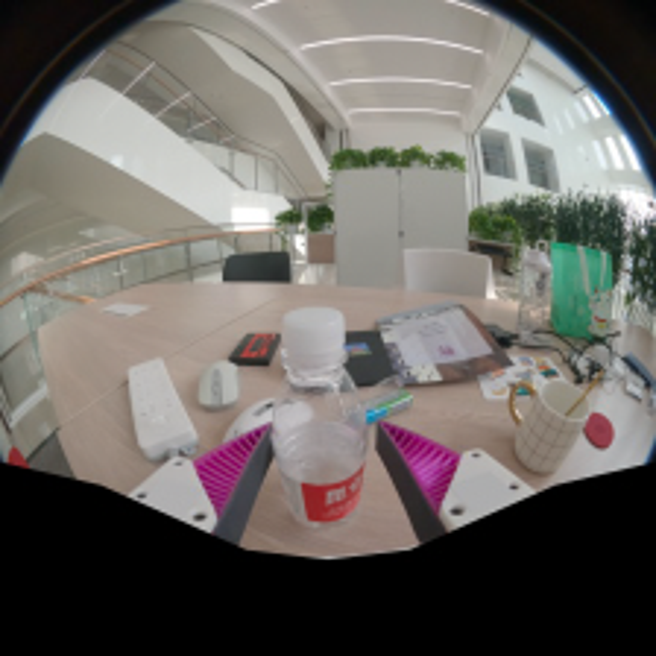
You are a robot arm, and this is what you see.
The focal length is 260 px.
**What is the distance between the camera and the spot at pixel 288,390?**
4.6 in

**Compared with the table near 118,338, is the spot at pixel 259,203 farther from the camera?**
yes

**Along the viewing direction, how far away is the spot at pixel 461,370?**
13.6 in

